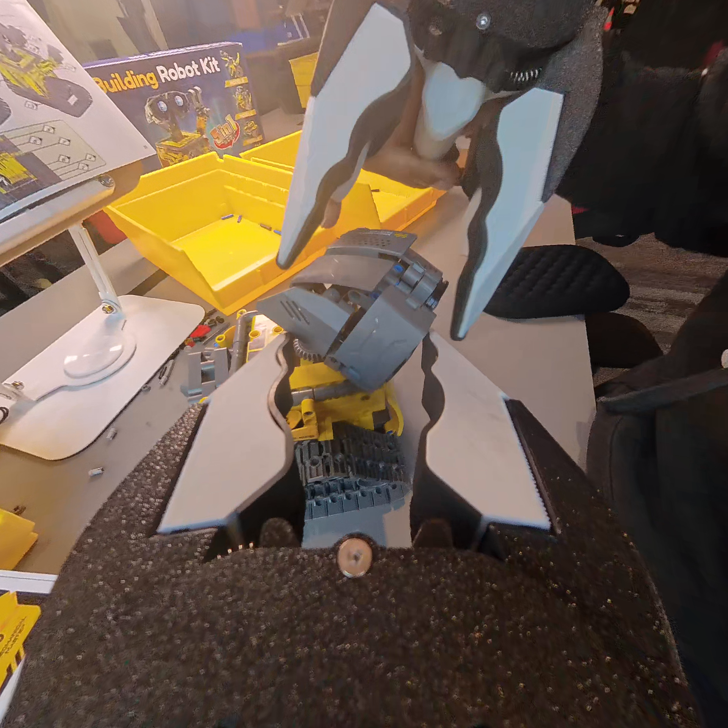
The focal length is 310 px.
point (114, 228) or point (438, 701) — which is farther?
point (114, 228)

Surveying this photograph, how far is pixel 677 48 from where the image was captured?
84.4 cm

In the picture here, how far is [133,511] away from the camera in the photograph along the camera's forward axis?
62 millimetres

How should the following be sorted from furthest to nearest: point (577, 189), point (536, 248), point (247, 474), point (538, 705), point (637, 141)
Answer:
1. point (536, 248)
2. point (577, 189)
3. point (637, 141)
4. point (247, 474)
5. point (538, 705)

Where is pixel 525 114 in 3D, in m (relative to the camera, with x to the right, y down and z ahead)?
(0.064, -0.098, 0.120)

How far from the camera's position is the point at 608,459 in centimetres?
22.0

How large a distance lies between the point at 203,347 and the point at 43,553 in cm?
22.0

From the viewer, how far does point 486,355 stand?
1.078ft

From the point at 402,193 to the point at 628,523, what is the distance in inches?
23.39

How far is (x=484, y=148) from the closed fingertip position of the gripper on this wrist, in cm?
9.5

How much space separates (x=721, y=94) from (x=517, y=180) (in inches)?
8.89

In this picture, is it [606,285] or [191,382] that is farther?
[606,285]

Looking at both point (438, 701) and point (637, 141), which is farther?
point (637, 141)

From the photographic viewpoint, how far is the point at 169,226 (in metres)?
0.531

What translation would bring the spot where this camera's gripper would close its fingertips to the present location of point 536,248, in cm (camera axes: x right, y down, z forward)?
(23.5, -14.2, 26.3)

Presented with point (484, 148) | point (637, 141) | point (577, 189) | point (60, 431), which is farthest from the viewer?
point (60, 431)

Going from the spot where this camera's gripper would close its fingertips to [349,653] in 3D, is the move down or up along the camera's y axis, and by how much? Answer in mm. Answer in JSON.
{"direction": "down", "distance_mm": 54}

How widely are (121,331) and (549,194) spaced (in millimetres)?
465

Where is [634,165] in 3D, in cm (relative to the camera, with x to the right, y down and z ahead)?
(20.9, -15.3, 23.6)

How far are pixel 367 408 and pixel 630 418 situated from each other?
0.199 m

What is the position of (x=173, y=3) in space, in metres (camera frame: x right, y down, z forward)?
(-0.303, -0.573, 0.485)

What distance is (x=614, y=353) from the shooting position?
0.395m

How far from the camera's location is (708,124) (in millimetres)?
213

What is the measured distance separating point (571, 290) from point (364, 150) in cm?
32.3

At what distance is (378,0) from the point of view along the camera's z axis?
0.114 m

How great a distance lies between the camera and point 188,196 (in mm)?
531

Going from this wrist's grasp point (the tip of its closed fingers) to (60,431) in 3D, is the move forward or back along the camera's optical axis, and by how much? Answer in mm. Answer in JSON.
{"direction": "forward", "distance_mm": 149}
